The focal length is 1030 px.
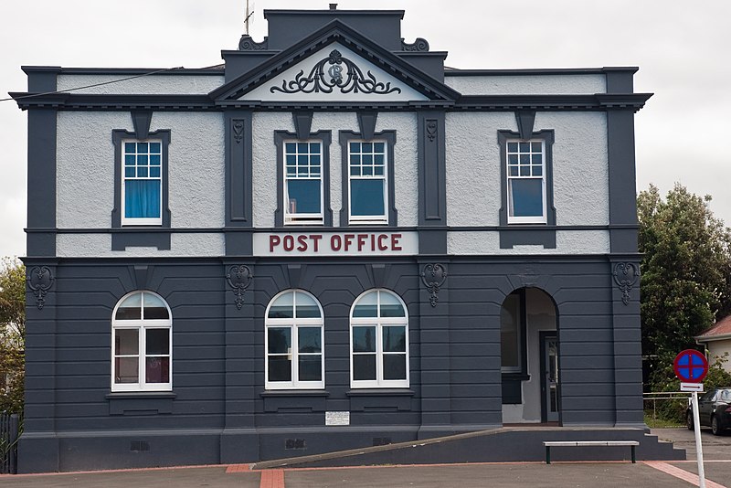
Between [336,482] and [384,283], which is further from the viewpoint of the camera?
[384,283]

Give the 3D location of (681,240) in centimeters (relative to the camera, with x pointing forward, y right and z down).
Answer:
(4159, 1279, -13)

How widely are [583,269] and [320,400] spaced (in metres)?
6.41

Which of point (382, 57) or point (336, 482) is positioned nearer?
point (336, 482)

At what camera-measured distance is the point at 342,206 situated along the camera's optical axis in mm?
22375

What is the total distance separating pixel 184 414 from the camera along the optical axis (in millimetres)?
21844

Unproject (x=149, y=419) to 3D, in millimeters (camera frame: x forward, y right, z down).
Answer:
(21781, -4584, 3731)

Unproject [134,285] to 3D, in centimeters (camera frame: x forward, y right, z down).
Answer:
(2205, -495, 89)

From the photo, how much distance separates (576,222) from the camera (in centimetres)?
2258

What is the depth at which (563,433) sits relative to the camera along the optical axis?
21.4 metres

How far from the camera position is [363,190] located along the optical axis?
22.6 metres

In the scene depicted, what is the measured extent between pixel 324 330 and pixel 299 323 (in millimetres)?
583

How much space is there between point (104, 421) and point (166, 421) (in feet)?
4.28

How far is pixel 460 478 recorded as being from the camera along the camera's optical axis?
1898 centimetres

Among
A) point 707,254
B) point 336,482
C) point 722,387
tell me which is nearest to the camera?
point 336,482

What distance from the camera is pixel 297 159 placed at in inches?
890

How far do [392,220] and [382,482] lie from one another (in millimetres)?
6098

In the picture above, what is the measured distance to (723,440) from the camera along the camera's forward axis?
27.4 meters

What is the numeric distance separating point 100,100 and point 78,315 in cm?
468

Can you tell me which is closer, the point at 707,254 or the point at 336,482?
the point at 336,482

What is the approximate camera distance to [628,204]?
22.6 metres

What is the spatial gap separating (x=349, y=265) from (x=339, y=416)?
10.7 feet

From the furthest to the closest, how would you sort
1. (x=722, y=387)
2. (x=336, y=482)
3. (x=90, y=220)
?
1. (x=722, y=387)
2. (x=90, y=220)
3. (x=336, y=482)
